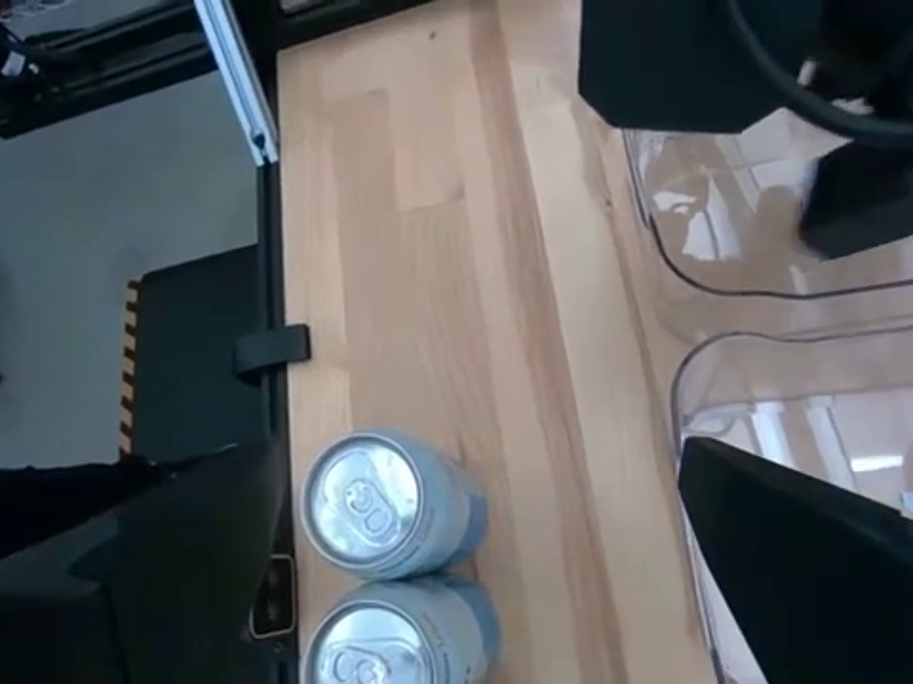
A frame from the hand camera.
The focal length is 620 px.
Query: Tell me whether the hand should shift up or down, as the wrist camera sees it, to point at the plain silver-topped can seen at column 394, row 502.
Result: Down.
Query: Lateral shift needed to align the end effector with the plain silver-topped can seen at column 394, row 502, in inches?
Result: Left: 1 inch.
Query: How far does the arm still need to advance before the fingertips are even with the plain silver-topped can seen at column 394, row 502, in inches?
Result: 5 inches.
